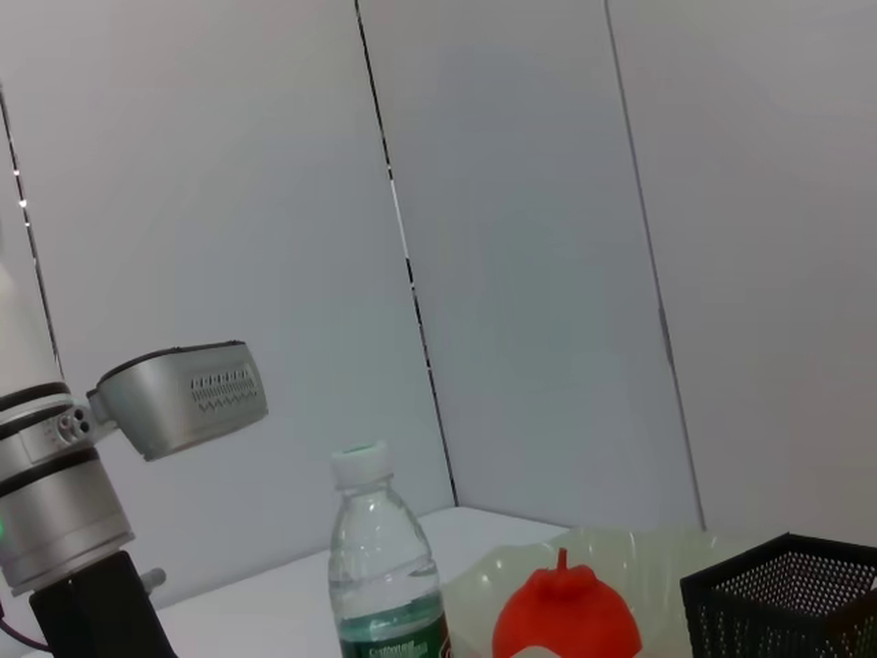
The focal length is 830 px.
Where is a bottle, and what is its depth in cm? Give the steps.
Position in the image: (385, 583)
Edge pixels: (330, 562), (429, 547)
Size in pixels = sqrt((429 - 330)^2 + (562 - 547)^2) = 100 px
Real size ≈ 5.3 cm
Distance from the camera = focal length * real size / size in pixels = 830 * 5.3 / 100 = 44.0 cm
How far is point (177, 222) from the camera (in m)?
0.887
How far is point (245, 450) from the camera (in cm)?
90.8
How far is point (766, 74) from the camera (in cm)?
56.7
